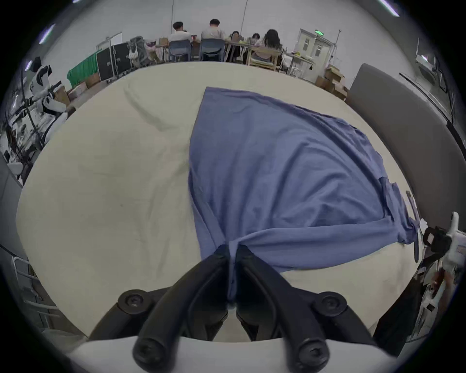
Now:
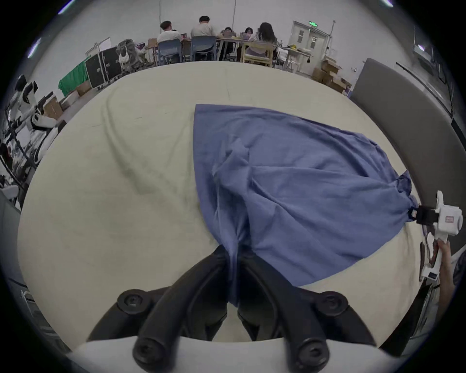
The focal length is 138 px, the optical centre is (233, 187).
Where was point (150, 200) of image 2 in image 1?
[169, 132]
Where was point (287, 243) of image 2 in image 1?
[263, 157]
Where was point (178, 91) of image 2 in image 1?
[190, 81]
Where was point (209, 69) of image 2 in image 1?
[216, 68]
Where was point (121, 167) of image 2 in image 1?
[147, 118]
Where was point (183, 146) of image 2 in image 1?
[195, 108]
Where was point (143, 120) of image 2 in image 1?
[164, 95]
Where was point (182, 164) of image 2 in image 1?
[194, 116]
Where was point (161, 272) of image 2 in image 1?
[168, 168]
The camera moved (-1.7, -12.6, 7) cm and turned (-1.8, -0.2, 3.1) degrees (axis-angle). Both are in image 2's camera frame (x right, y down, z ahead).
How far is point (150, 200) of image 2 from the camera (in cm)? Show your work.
Match in image 1: (169, 132)
Lens distortion: too large to triangulate
Estimated depth ≈ 16.6 cm
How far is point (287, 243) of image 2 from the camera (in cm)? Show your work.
Match in image 1: (263, 157)
Lens distortion: too large to triangulate
Estimated depth ≈ 14.8 cm
